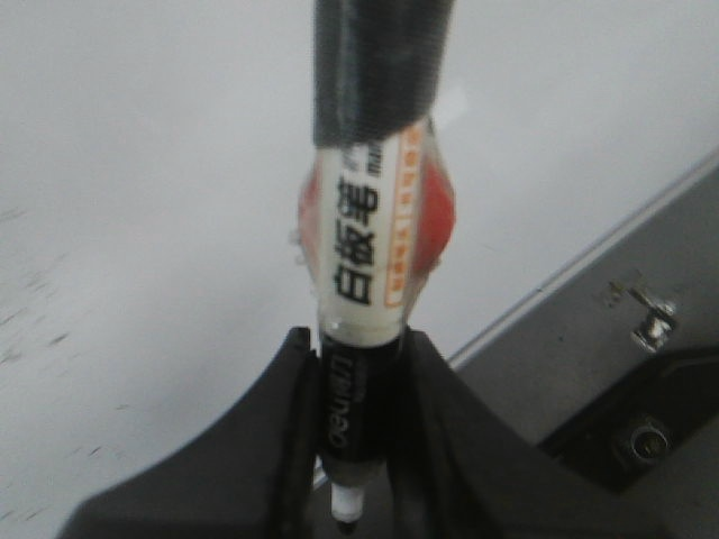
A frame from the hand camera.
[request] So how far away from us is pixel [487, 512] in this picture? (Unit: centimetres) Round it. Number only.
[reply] 6
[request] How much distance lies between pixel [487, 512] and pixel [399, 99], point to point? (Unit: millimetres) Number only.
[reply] 52
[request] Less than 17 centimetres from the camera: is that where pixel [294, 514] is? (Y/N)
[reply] Y
